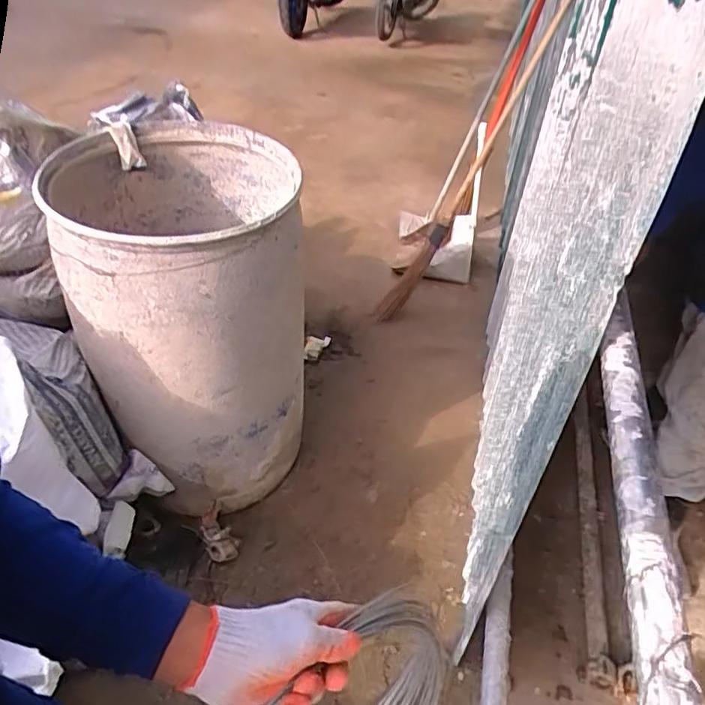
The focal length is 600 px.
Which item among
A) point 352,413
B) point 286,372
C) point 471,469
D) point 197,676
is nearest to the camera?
point 197,676

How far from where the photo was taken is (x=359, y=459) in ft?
6.441

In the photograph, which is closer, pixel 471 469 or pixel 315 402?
pixel 471 469

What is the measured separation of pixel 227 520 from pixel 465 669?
2.538 ft

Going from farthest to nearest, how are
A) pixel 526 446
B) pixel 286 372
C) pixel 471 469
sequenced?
pixel 471 469 > pixel 286 372 > pixel 526 446

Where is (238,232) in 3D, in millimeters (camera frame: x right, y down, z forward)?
(-223, -236, 1168)

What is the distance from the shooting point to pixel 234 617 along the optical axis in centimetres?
47.3

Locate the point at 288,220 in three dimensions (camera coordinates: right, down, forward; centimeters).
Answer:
(-13.7, -28.3, 127.4)

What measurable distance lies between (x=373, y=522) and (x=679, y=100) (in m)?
1.360

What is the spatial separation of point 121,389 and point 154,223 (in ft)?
1.665

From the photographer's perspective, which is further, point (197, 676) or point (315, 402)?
point (315, 402)

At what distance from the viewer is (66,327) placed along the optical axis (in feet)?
4.810

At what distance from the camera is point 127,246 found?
3.650 feet

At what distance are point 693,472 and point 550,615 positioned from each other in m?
0.533

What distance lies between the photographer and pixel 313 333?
2.405 m

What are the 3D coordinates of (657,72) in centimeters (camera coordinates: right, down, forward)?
(40.4, -37.1, 79.1)

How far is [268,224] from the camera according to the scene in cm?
121.1

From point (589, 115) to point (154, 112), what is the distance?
1.111 m

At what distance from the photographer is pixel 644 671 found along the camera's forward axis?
496 mm

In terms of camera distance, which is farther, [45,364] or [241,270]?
[45,364]

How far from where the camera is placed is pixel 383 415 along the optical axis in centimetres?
221.6

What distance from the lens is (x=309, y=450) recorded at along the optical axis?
1.936 m

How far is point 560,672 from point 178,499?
1087mm
